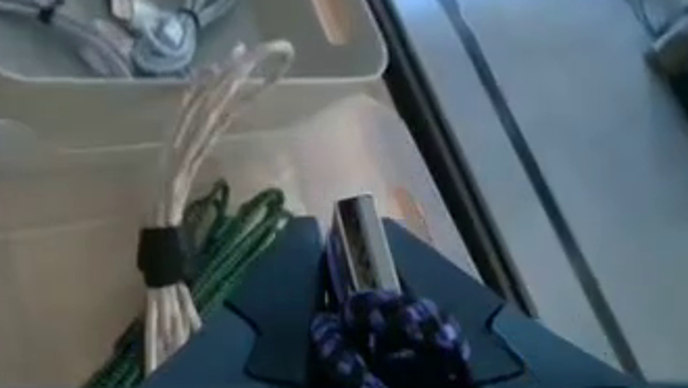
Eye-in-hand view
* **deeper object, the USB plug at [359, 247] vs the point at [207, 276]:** point at [207, 276]
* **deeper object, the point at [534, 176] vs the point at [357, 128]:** point at [534, 176]
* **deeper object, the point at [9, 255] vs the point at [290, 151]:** point at [290, 151]
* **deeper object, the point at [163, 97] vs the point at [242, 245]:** point at [242, 245]
